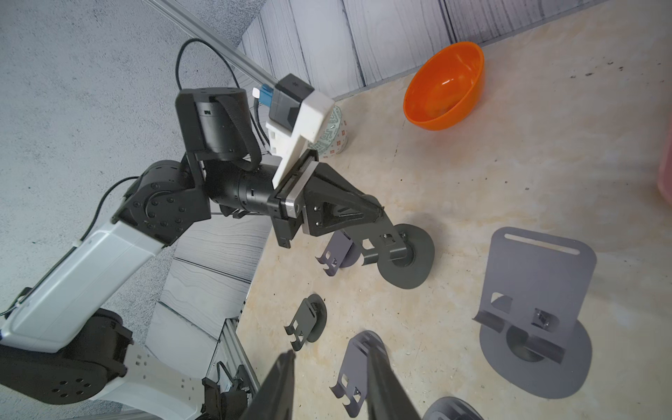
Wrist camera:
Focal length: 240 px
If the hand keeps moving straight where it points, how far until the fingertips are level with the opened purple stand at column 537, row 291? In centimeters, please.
about 7.3 cm
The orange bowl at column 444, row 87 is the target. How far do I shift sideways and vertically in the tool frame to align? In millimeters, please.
right 169 mm / up 101 mm
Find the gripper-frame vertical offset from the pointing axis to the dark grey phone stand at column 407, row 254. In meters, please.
down 0.076 m
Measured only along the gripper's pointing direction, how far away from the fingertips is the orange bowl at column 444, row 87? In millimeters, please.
about 345 mm
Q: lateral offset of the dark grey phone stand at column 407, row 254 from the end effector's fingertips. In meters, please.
right 0.093 m
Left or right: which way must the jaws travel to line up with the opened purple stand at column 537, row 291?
right
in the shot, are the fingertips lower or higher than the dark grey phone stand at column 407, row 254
lower
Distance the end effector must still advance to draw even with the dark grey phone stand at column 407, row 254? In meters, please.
about 0.183 m
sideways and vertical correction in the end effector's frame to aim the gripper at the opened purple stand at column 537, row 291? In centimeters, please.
right 15.1 cm / down 3.1 cm
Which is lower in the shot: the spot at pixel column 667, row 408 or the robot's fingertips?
the spot at pixel column 667, row 408
